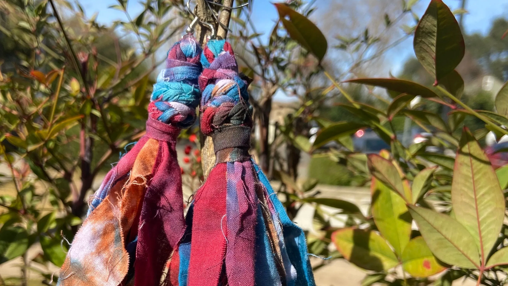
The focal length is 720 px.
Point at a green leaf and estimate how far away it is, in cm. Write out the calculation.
Position in the image: (477, 194)
Opposite edges: (464, 130), (484, 259)
Size in the image = √((484 - 464)² + (259 - 130)²) = 131 px
Physical size ≈ 4.3 cm
Depth = focal length · physical size / size in the image = 720 · 4.3 / 131 = 23.6 cm
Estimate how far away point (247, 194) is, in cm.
20.1
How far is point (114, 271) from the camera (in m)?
0.202
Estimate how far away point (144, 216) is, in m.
0.207
